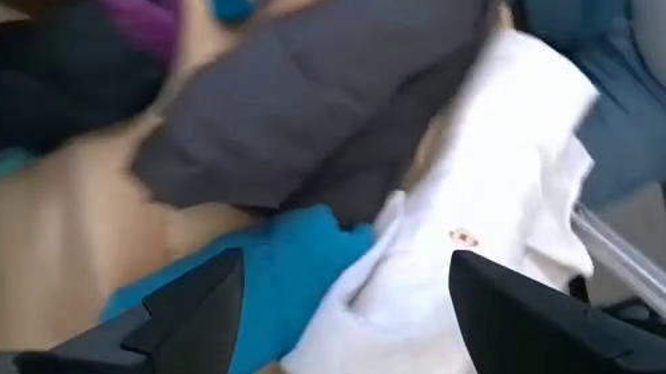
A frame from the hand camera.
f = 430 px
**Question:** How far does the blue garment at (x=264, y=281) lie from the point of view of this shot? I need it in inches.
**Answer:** 8.6 in.

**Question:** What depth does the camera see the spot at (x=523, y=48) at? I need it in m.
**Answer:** 0.307 m from the camera.

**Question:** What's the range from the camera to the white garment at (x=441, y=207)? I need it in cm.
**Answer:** I'd say 26.1 cm.

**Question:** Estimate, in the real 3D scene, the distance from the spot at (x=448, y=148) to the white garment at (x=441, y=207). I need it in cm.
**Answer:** ~4.6 cm

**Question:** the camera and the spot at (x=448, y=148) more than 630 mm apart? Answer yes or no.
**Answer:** no

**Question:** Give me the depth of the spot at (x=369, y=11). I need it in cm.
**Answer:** I'd say 25.0 cm.

